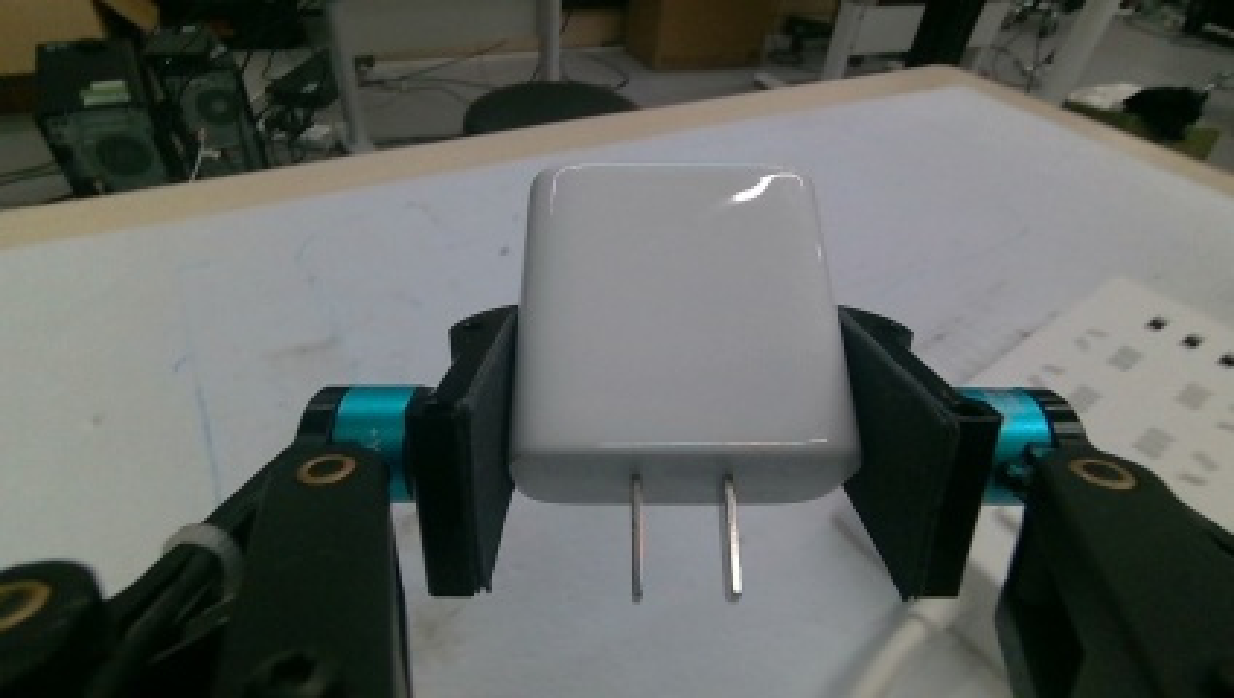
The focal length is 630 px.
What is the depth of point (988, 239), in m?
0.384
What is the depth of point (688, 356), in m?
0.093
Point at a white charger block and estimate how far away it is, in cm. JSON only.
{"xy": [682, 370], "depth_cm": 9.2}
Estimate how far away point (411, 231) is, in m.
0.334
